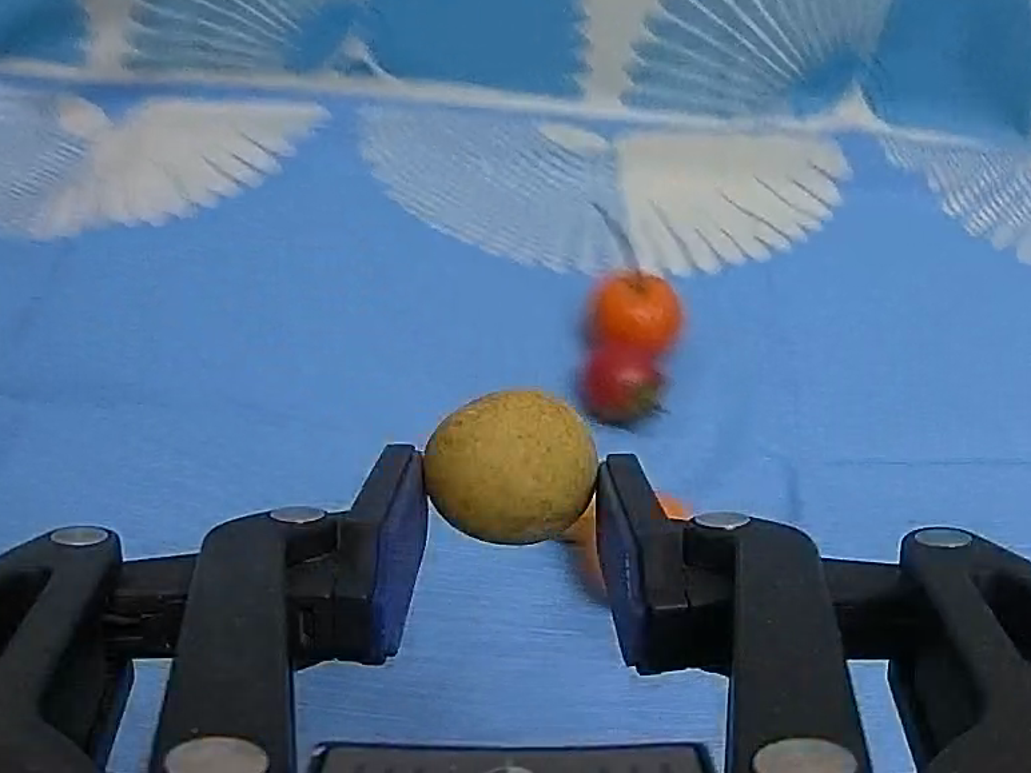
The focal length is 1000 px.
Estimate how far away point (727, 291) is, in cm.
43.6
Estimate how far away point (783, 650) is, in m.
0.072
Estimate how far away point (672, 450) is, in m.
0.356
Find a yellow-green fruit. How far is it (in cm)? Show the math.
Pixel: (510, 462)
Endpoints: (510, 391), (510, 544)
Size in pixels = 544 - 391 = 153 px
Actual size ≈ 2.2 cm
Distance = focal length * actual size / size in pixels = 1000 * 2.2 / 153 = 14.4 cm
